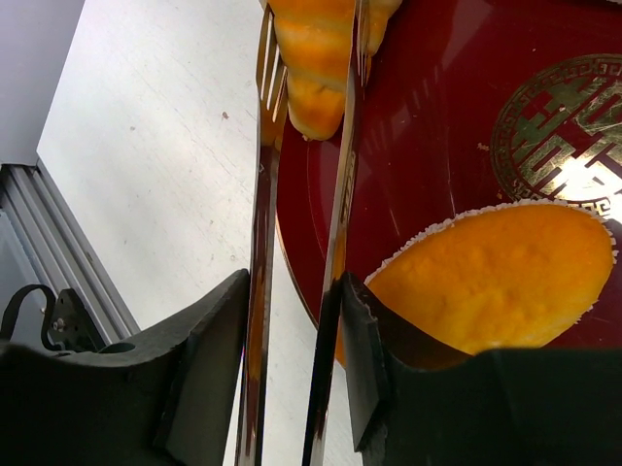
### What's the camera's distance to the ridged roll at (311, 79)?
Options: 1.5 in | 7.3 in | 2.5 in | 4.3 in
7.3 in

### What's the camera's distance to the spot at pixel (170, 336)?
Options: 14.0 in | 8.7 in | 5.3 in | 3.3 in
3.3 in

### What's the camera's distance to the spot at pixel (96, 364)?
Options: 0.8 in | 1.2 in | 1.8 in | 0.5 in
1.8 in

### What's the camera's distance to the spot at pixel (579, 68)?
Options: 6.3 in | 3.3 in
6.3 in

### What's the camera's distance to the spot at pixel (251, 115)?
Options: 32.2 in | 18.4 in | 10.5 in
10.5 in

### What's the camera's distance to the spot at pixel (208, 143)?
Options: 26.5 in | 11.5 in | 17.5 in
11.5 in

